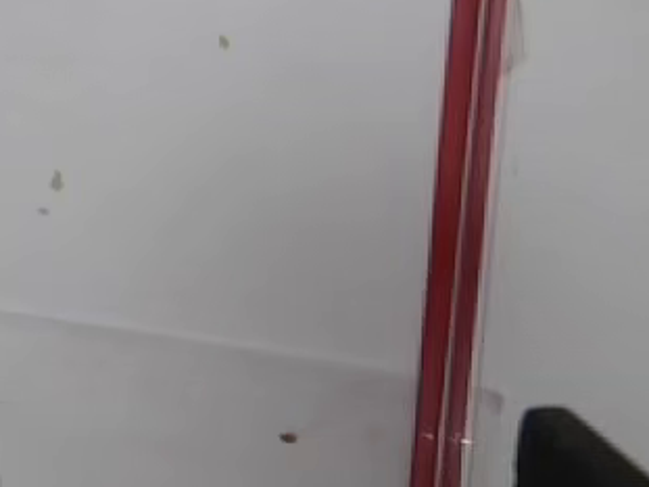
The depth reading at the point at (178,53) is 0.206 m.
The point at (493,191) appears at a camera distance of 0.208 m.
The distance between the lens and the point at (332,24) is 0.203 m.
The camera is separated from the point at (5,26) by 0.206 m.
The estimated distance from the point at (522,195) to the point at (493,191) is 0.006 m.
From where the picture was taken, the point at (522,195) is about 0.208 m away.
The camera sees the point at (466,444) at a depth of 0.216 m.
